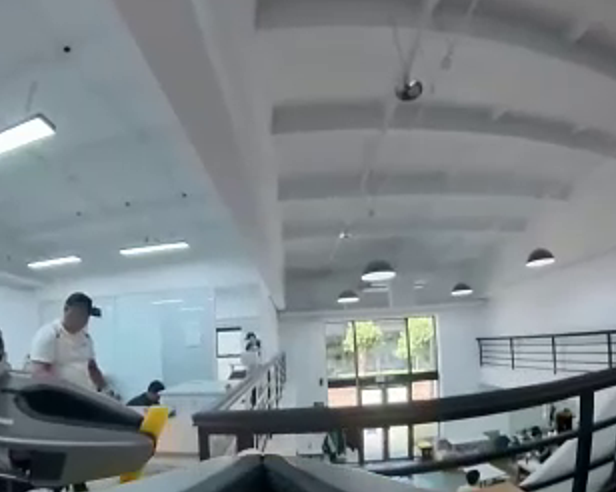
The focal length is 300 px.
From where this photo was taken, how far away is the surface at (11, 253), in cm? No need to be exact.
456 centimeters

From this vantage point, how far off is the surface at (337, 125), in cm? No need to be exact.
356 centimeters

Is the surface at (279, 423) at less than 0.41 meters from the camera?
no

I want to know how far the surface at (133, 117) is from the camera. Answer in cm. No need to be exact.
300 centimeters

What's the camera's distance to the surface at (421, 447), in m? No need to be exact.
7.51 meters

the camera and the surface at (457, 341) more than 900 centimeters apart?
no

